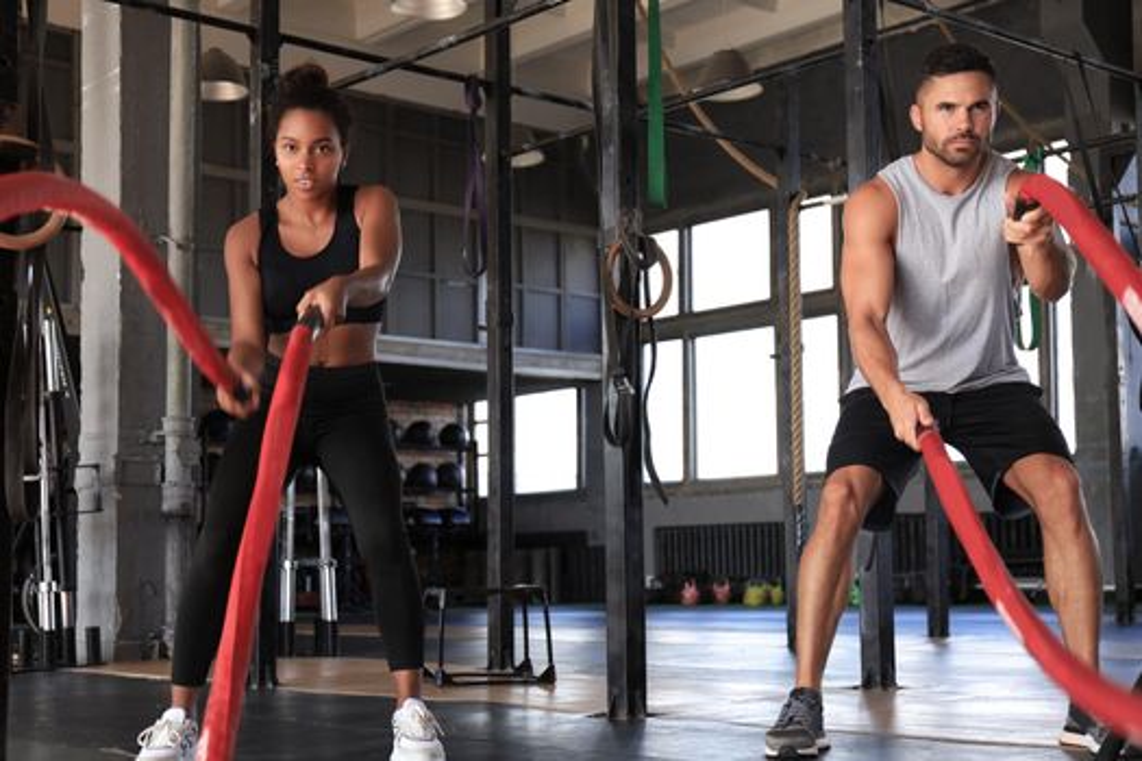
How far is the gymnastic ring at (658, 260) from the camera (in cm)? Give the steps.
Edge pixels: (648, 236), (648, 320)
Actual size: about 23.0 cm
Size in the image = 320 - 236 = 84 px
Focal length: about 1520 px
Depth = focal length * actual size / size in the image = 1520 * 23.0 / 84 = 416.2 cm
